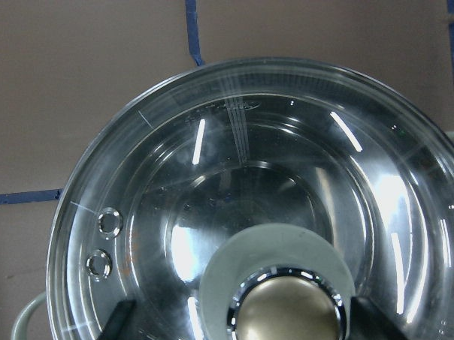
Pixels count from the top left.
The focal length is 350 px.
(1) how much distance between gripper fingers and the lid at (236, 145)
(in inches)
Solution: 5.3 inches
